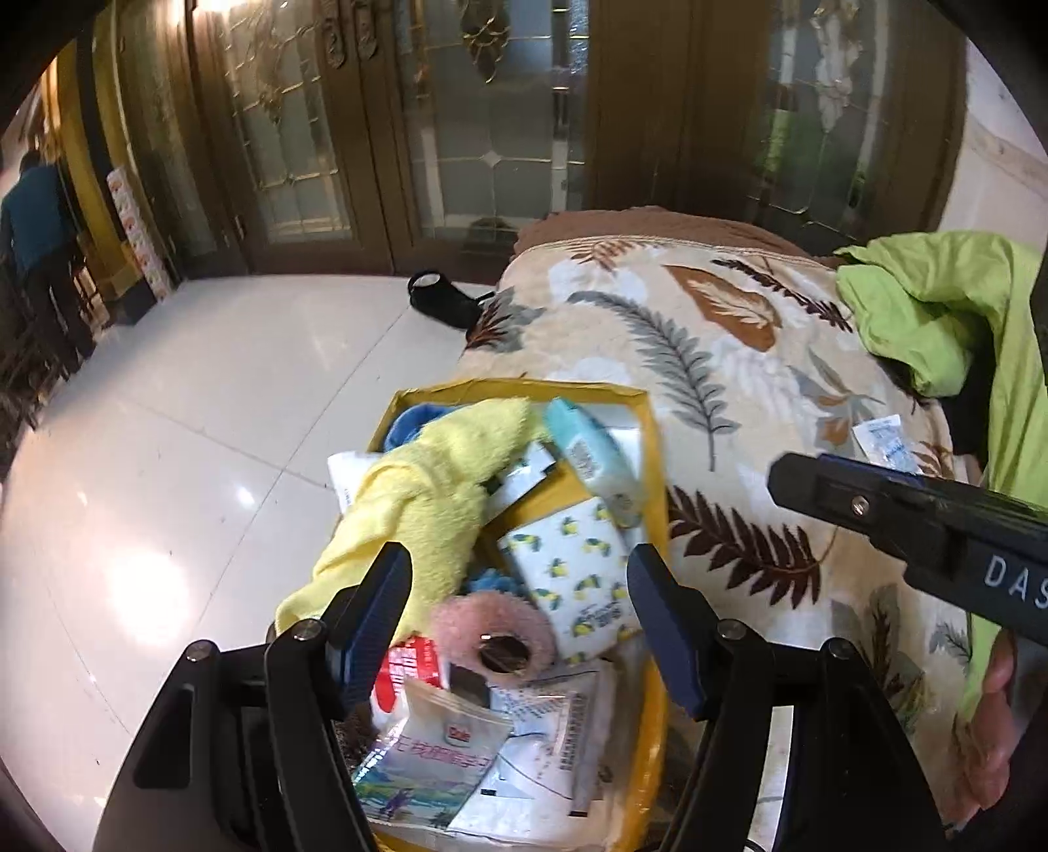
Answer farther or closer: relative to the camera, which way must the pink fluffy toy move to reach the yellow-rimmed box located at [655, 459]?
farther
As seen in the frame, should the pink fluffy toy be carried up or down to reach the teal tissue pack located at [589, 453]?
up
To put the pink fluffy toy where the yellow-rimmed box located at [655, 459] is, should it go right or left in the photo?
right
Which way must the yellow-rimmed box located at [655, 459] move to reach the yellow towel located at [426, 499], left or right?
left
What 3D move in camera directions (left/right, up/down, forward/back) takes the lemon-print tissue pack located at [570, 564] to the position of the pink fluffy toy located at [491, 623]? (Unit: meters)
0.035 to the left, 0.019 down, 0.024 back
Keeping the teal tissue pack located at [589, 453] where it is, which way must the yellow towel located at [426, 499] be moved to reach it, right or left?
right
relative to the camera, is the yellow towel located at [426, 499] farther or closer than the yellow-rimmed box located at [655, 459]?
closer
